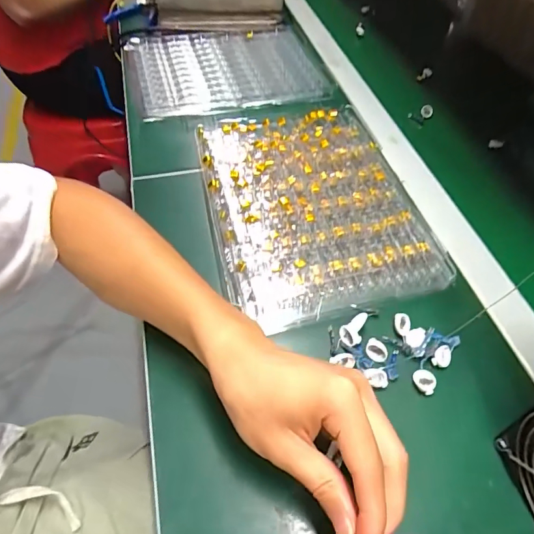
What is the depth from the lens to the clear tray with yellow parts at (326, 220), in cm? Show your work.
Opposite edges: (224, 284), (430, 229)
Physical size across the line of sight ≈ 22.2 cm
Size in the image = √((430 − 224)² + (284 − 229)²) = 213 px
Focal length ≈ 420 px
Distance from the camera = focal length × physical size / size in the image = 420 × 22.2 / 213 = 43.8 cm
